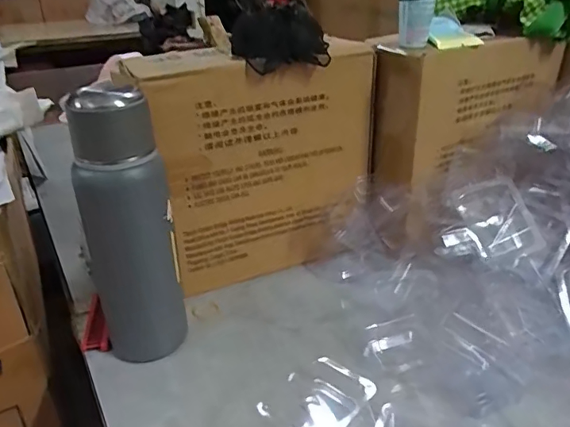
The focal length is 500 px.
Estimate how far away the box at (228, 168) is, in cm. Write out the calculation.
Edge pixels: (112, 75), (372, 75)
Actual size: about 33.4 cm
Apparent size = 372 - 112 = 260 px
Distance from the camera = focal length * actual size / apparent size = 500 * 33.4 / 260 = 64.2 cm
